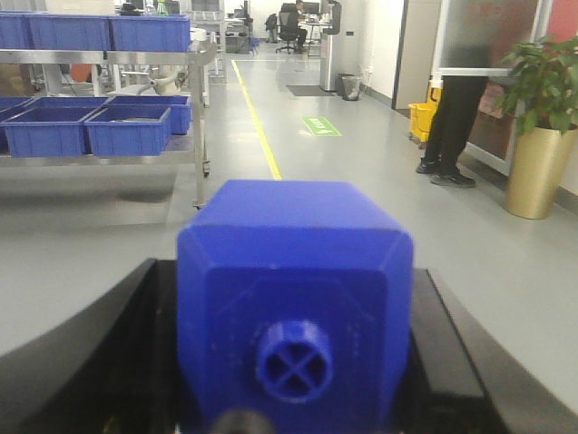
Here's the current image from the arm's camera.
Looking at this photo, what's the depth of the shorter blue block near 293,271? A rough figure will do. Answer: 76mm
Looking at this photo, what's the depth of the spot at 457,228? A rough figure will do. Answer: 2307mm
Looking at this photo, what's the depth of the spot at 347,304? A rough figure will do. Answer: 77mm
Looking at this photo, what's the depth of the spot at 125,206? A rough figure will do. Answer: 2529mm
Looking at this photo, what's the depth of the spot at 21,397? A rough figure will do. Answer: 62mm
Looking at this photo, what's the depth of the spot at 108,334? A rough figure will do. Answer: 79mm
